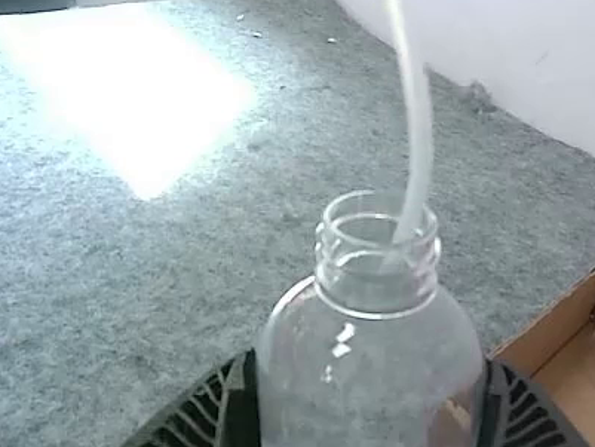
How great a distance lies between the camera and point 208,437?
106 mm

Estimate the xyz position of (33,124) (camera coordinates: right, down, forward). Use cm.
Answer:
(-16.9, -6.4, 45.6)

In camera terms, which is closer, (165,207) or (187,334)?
(187,334)

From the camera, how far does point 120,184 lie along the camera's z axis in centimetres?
40.9

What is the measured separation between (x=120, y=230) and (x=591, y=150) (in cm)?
39.2

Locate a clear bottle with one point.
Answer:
(373,388)

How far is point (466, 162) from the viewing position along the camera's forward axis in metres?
0.510

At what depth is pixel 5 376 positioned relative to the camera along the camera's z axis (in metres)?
0.291

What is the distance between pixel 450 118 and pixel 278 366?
484mm

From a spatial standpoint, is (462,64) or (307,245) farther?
(462,64)

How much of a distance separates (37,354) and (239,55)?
1.155ft

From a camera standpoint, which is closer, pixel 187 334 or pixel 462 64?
pixel 187 334

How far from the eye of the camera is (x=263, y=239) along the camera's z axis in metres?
0.380

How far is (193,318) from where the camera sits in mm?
328

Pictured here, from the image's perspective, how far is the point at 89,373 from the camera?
0.296 meters

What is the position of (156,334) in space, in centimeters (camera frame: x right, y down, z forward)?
(-6.5, 5.2, 31.7)

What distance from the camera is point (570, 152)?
0.542m

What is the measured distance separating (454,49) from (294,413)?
1.896 ft
